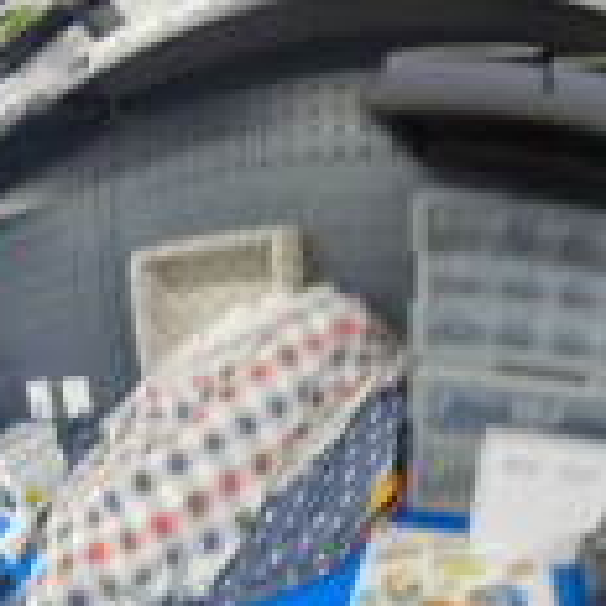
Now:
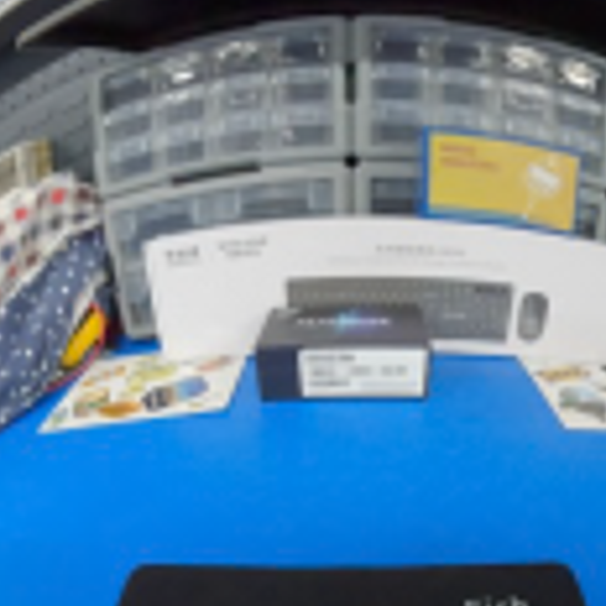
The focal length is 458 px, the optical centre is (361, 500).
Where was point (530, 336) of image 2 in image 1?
out of view
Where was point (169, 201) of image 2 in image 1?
[493, 388]
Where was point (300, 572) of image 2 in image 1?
out of view
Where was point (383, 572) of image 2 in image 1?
out of view
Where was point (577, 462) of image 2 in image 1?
out of view
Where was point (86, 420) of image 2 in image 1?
out of view
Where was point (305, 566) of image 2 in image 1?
out of view
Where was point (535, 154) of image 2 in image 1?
out of view
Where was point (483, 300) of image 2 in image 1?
out of view
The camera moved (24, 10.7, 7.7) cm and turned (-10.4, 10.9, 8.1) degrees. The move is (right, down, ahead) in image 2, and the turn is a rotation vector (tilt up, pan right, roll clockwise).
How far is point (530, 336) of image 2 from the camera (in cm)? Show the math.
Match in image 1: out of view, so can't triangulate
Depth ≈ 43.9 cm
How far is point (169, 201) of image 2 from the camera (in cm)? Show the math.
Match in image 1: (493, 388)
Lens distortion: too large to triangulate
Depth ≈ 38.9 cm
